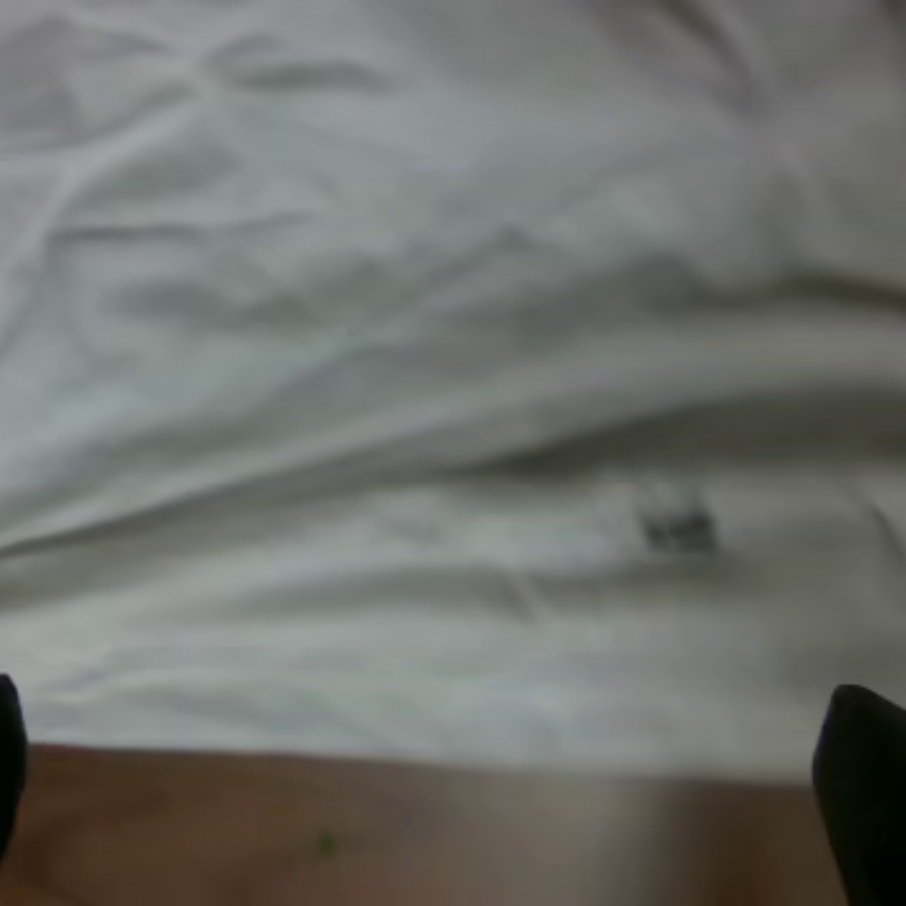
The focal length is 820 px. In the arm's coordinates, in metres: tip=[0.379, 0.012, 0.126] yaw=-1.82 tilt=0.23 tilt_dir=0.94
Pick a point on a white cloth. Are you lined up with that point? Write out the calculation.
White cloth: at (481, 381)
Going straight down, the gripper lands at: (528, 422)
Error right in the image ≈ -0.013 m
Error up in the image ≈ 0.009 m
Image right, in the arm's axes = (cos(yaw), sin(yaw)) = (cos(-1.82), sin(-1.82)) = (-0.247, -0.969)
Image up, in the arm's axes = (-sin(yaw), cos(yaw)) = (0.969, -0.247)
Move = error right × image right + error up × image up = -0.013 × (-0.247, -0.969) + 0.009 × (0.969, -0.247) = (0.012, 0.010) m
Goal = tip + move = (0.379, 0.012) + (0.012, 0.010) = (0.391, 0.022) m
Length of the move = √(0.012² + 0.010²) = 0.016 m
Lined up (within 0.02 m)? 0.016 < 0.02, so yes
